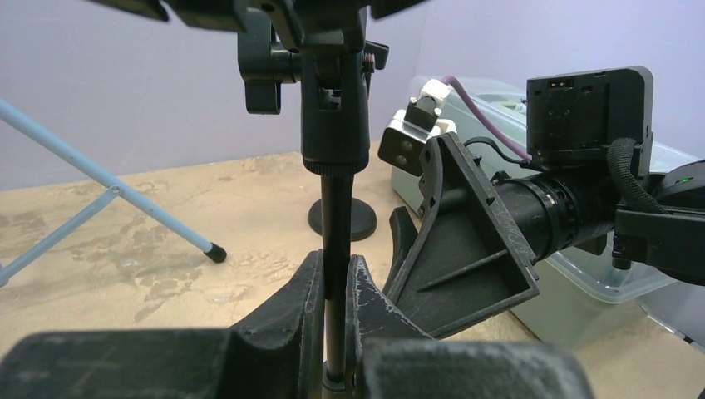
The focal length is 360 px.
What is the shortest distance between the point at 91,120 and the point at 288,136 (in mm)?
339

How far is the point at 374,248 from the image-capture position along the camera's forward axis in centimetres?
53.4

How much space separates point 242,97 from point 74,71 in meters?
0.249

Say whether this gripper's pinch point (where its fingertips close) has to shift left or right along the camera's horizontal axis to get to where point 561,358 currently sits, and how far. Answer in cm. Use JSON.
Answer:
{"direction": "right", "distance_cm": 2.6}

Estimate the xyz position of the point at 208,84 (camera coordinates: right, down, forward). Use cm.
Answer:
(-26.0, -20.4, 62.4)

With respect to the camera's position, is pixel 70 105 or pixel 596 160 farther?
pixel 70 105

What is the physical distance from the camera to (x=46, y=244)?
0.344 metres

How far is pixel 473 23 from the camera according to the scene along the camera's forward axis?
693mm

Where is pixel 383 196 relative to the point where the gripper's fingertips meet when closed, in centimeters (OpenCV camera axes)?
(5.7, -3.3, 51.8)

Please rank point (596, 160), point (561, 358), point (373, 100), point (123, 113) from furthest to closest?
1. point (373, 100)
2. point (123, 113)
3. point (596, 160)
4. point (561, 358)

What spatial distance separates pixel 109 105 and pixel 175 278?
0.325 m

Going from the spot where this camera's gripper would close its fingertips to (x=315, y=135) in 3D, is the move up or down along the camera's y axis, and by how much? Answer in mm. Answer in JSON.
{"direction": "up", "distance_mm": 43}

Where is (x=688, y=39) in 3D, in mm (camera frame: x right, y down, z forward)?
(411, -200, 441)

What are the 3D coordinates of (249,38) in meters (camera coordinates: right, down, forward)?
(-0.028, -0.043, 0.095)

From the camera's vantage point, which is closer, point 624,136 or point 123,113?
point 624,136

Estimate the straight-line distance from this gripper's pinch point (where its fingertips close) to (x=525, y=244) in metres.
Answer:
0.101

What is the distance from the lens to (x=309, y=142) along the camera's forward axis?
10.4 cm

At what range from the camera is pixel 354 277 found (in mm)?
111

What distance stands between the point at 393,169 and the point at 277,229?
249 millimetres

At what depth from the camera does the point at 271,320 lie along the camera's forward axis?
79 mm

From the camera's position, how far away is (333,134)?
101 millimetres

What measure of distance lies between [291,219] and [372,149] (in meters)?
0.349

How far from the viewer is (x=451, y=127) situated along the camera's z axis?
270 mm

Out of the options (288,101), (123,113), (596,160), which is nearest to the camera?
(596,160)

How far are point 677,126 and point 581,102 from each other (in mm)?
380

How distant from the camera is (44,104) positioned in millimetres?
516

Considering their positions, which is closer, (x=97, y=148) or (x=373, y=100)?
(x=97, y=148)
